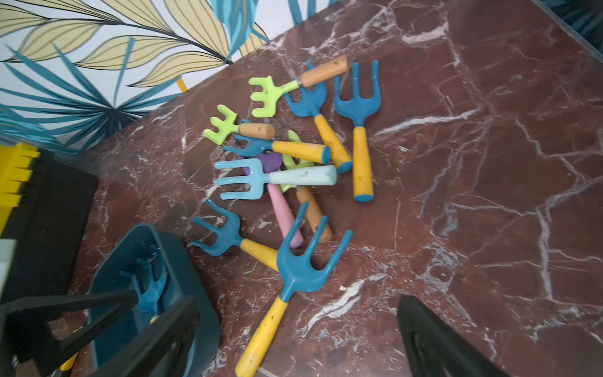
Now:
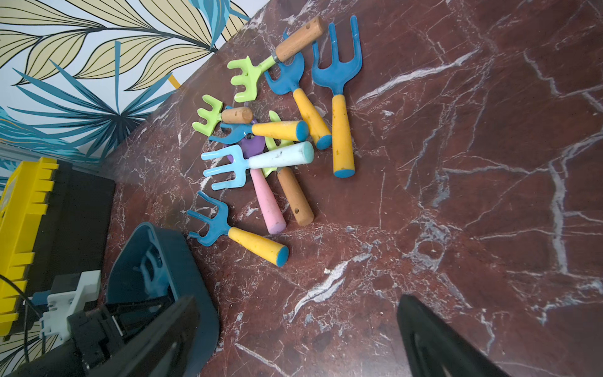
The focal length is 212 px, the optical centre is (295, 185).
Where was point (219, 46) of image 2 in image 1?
[234, 60]
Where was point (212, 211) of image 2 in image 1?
[219, 220]
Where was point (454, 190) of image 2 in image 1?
[461, 223]
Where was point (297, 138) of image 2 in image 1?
[321, 160]
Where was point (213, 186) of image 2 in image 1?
[222, 195]
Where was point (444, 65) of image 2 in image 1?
[452, 116]
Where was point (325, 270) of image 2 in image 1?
[341, 287]
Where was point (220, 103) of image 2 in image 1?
[234, 114]
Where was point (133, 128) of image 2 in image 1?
[125, 124]
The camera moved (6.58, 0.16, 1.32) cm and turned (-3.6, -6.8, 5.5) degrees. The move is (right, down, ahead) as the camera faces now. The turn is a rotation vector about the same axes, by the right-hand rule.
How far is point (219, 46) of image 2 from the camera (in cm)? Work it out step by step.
Match in image 1: (234, 60)
Lens distortion: small, but non-square pixels can throw off triangulation
Depth by eye: about 50.6 cm
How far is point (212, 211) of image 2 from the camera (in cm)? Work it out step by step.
Match in image 1: (219, 220)
Lens distortion: small
With the camera's turn undone = (219, 220) rotated by (3.6, 6.8, -5.5) degrees = (250, 211)
Parallax in x = 250 - 212 = 38 px
Pixels from centre = 250 - 295 = -45 px
Depth = (focal length * move right - pixels from centre * move ahead) / parallax = (212 * 6.58 - (-45) * 1.32) / 38 = (1394.96 - (-59.4)) / 38 = 1454.36 / 38 = 38.3 cm
